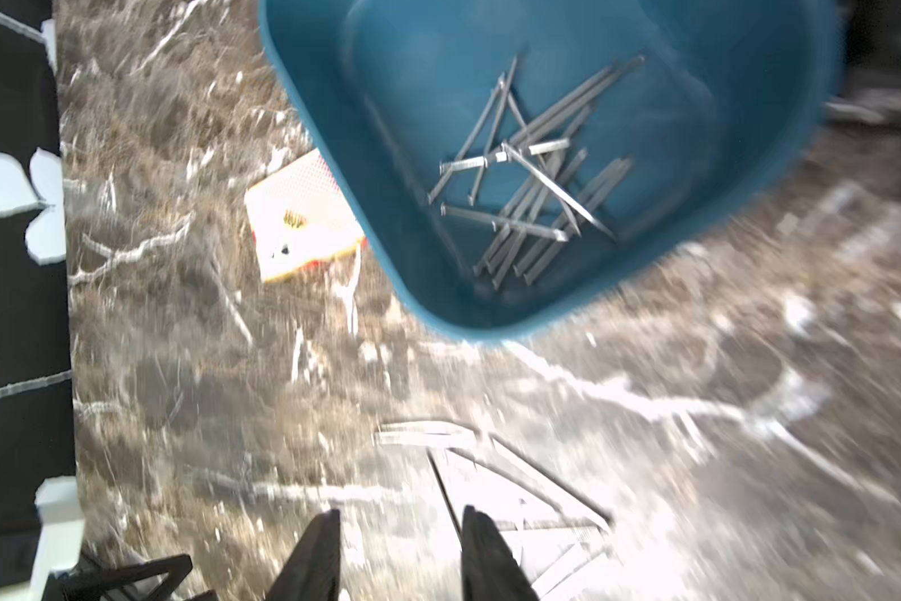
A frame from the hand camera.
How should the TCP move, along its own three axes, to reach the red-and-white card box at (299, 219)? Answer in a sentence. Head 7.2 cm to the left, 1.9 cm up and 21.1 cm forward.
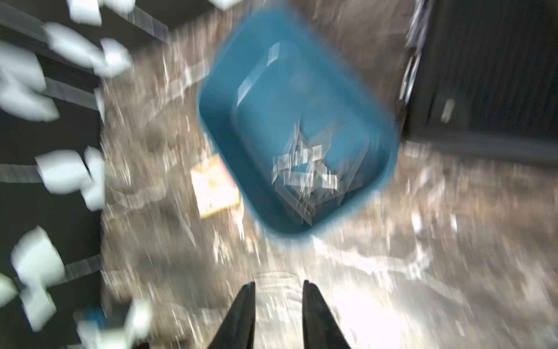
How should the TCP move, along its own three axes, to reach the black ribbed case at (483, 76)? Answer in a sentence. Head 14.7 cm to the right, 8.7 cm up and 9.5 cm forward.
